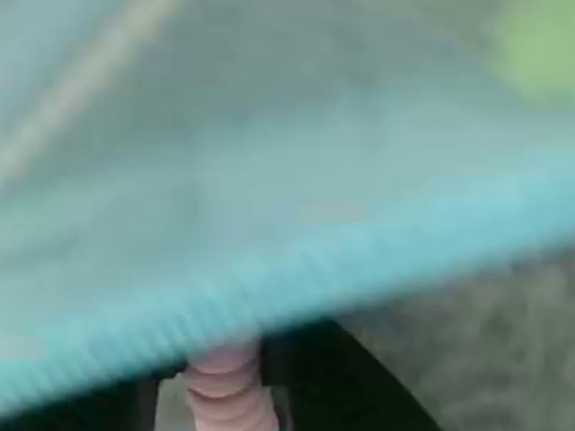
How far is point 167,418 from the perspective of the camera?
0.143 metres

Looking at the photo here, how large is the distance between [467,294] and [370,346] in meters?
0.021

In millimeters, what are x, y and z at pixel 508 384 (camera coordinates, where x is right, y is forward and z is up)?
(42, 125, -32)

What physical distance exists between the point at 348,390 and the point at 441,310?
0.088 ft

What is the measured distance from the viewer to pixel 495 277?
0.112 metres

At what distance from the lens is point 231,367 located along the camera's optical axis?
0.382ft

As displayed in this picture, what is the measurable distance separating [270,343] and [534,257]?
4.8 cm

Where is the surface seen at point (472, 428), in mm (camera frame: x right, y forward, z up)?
(37, 132, -43)

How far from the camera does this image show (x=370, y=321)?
4.77 inches

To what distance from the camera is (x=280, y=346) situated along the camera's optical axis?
0.114 metres

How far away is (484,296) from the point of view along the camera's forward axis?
4.51 inches

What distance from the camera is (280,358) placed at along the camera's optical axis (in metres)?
0.111

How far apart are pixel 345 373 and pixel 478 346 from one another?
0.100ft

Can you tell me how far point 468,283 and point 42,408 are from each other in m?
0.072

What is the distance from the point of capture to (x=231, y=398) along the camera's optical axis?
0.117 m

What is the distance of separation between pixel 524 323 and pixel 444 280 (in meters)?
0.017

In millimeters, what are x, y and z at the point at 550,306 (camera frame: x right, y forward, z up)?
(45, 114, -16)

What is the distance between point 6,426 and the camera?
8.8 centimetres
